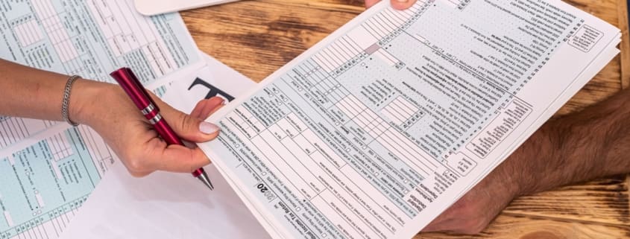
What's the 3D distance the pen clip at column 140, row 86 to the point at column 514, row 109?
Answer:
Around 34.2 cm
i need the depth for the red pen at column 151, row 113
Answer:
Around 71.9 cm
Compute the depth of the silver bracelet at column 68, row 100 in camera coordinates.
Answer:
Around 78.2 cm
